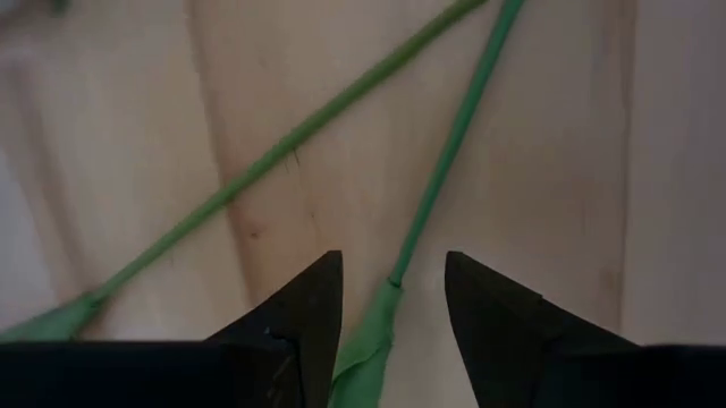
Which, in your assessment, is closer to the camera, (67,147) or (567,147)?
(567,147)

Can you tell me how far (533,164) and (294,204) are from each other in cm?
8.1

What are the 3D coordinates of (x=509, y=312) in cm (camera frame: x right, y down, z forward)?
(2.7, 2.0, 6.9)

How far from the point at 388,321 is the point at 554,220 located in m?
0.068

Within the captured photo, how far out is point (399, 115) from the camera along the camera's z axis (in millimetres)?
118

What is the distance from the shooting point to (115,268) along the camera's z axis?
149mm

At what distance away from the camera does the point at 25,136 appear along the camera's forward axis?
0.142m

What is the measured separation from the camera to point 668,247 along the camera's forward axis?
117mm

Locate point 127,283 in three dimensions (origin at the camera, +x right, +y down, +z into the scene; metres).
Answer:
(-0.098, 0.032, 0.150)

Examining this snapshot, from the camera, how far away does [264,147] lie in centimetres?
12.7

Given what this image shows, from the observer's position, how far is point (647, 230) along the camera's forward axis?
0.117m

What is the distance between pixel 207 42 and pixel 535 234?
0.419 feet

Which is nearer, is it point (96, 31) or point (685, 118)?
point (685, 118)

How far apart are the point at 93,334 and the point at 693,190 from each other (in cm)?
23.6

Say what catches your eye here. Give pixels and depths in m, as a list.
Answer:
- thin green stem (442, 171): 0.121 m

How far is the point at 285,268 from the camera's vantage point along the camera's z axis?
0.450 feet

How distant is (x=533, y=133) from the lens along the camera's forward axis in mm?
115
